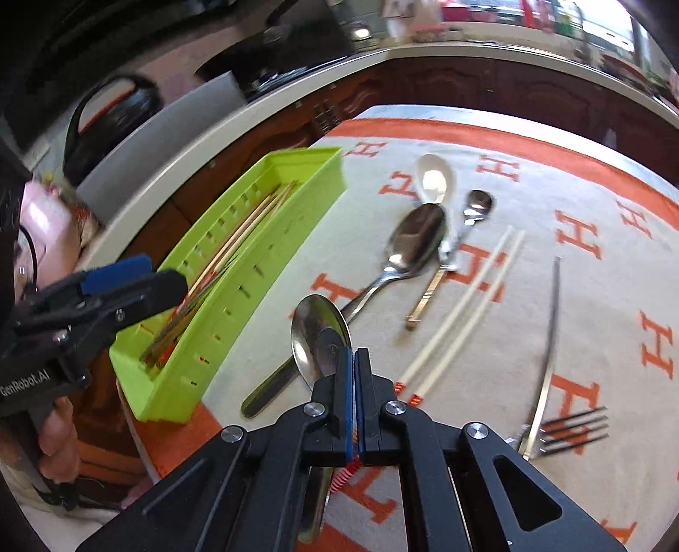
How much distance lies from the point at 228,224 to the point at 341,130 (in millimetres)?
258

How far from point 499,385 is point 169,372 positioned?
208mm

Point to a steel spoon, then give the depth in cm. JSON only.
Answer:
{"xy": [317, 336], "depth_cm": 14.2}

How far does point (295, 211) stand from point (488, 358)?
0.610ft

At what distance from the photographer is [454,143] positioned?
0.282 meters

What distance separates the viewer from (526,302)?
0.462 feet

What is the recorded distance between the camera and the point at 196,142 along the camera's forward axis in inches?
13.70

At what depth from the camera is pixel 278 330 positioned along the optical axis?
19.0 cm

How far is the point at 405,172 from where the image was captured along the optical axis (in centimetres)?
26.6

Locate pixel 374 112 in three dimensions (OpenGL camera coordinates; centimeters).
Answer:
(6.4, 32.1, -43.9)

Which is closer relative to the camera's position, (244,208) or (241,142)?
(244,208)

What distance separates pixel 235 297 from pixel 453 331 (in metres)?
0.155

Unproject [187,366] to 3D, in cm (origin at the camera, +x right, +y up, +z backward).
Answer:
(-11.0, -6.3, -15.6)

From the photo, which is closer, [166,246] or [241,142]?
[166,246]

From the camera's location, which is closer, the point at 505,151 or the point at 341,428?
the point at 341,428

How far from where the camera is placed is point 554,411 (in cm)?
9.5

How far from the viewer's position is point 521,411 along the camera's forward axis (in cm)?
10.4

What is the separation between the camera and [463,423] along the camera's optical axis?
0.371ft
